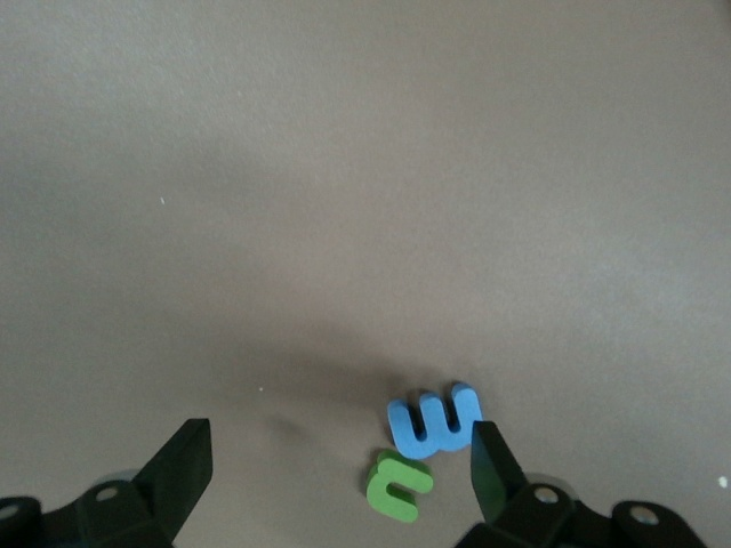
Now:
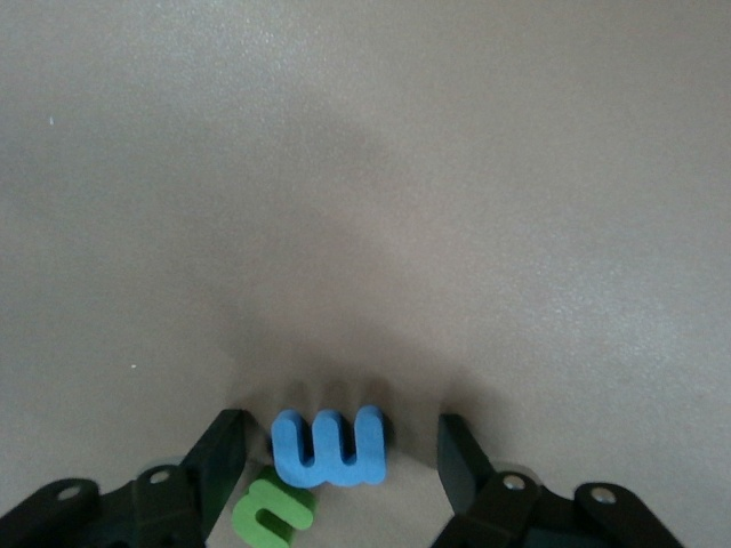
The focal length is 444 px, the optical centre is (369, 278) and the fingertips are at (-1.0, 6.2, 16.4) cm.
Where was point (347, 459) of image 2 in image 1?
[452, 428]
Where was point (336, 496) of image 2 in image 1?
[449, 460]
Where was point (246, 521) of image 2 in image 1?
[379, 495]
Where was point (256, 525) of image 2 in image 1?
[388, 497]
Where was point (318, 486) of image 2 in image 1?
[433, 455]
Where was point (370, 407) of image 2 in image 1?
[462, 383]
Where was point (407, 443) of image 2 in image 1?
[497, 407]
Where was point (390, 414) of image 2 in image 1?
[479, 387]
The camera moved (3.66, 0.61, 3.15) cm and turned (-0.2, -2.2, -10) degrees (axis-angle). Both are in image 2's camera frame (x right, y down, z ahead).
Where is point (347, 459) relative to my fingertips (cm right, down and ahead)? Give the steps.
Match in image 1: (452, 428)
Lens distortion: small
With the camera's turn undone = (452, 428) rotated by (0.2, 2.2, 10) degrees = (442, 441)
Disparity in x = 442 - 347 = 95 px
Pixels from centre = 442 - 369 = 73 px
Depth = (focal length × move right - pixels from centre × move ahead) / disparity = (444 × 3.66 - 73 × 3.15) / 95 = (1625.04 - 229.95) / 95 = 1395.09 / 95 = 14.7 cm
Right of the camera = (x - centre x) × depth / focal length = (347 - 369) × 14.7 / 444 = -0.7 cm
Down from the camera = (y - centre y) × depth / focal length = (459 - 278) × 14.7 / 444 = 6.0 cm
From the fingertips = (right, down, depth) - fingertips = (-0.7, 6.0, 14.7) - (-1.0, 6.2, 16.4) = (0.3, -0.2, -1.7) cm
Between the fingers? yes
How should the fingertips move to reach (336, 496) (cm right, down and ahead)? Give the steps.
Match in image 1: (449, 460)
Lens distortion: small
With the camera's turn undone = (449, 460) rotated by (0.2, 2.2, 10) degrees = (434, 472)
Disparity in x = 434 - 336 = 98 px
Pixels from centre = 434 - 369 = 65 px
Depth = (focal length × move right - pixels from centre × move ahead) / disparity = (444 × 3.66 - 65 × 3.15) / 98 = (1625.04 - 204.75) / 98 = 1420.29 / 98 = 14.5 cm
Right of the camera = (x - centre x) × depth / focal length = (336 - 369) × 14.5 / 444 = -1.1 cm
Down from the camera = (y - centre y) × depth / focal length = (496 - 278) × 14.5 / 444 = 7.1 cm
From the fingertips = (right, down, depth) - fingertips = (-1.1, 7.1, 14.5) - (-1.0, 6.2, 16.4) = (-0.1, 0.9, -1.9) cm
Between the fingers? yes
